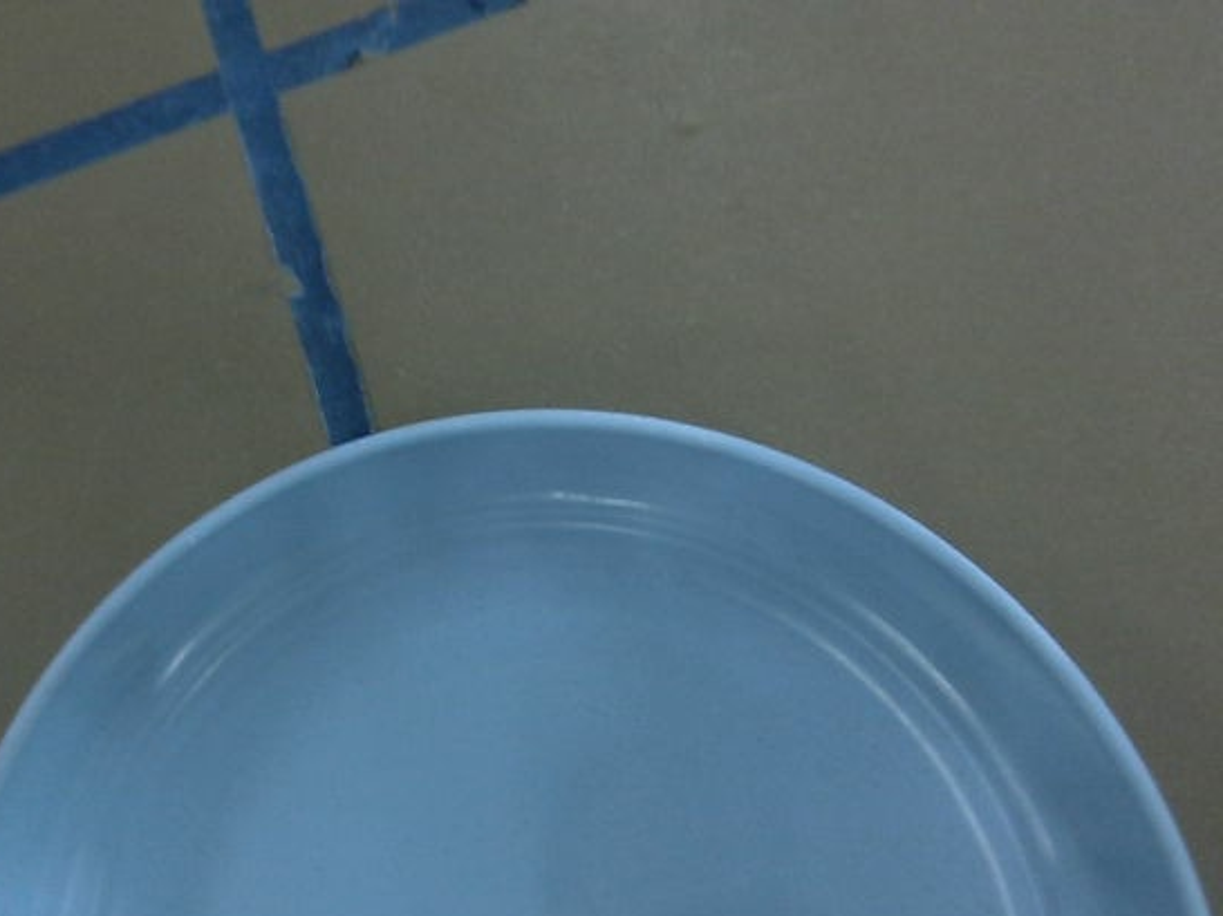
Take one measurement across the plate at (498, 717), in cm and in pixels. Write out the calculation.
Actual span ≈ 18.5 cm
Edge pixels: (3, 743), (1127, 743)
Span in pixels = 1127 - 3 = 1124 px
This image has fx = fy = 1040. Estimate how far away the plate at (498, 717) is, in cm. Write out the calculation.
Distance from the camera = focal length × actual span / span in pixels = 1040 × 18.5 / 1124 = 17.1 cm
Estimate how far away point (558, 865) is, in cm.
18.3
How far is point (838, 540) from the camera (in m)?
0.17
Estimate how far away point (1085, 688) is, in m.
0.17
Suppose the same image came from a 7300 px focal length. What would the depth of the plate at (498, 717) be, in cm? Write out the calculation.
Distance from the camera = focal length × actual span / span in pixels = 7300 × 18.5 / 1124 = 120.2 cm
